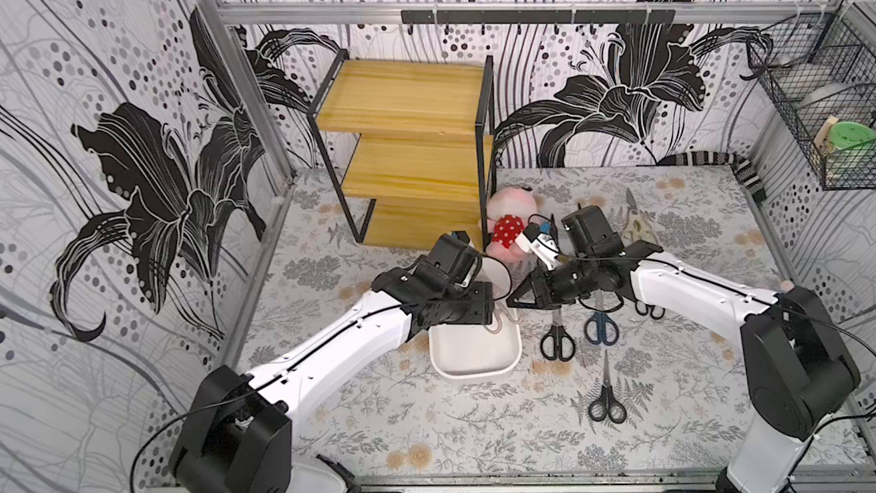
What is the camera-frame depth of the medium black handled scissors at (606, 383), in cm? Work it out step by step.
Edge pixels: (606, 349), (606, 417)
Actual size ≈ 12.1 cm
Apparent size = 417 - 349 = 68 px
Focal length ≈ 490 px
Depth = focal length * actual size / apparent size = 490 * 12.1 / 68 = 87.2 cm
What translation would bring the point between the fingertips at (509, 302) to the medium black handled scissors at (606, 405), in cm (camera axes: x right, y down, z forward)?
17.2, 18.2, 0.6
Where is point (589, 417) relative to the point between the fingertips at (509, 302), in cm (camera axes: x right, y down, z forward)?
14.1, 19.9, -0.1
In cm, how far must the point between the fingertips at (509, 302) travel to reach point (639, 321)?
29.2
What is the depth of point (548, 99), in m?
1.125
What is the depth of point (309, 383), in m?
0.464
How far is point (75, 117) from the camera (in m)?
0.643
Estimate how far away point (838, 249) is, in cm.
97.2
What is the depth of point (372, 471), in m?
0.805
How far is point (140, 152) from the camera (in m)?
0.761
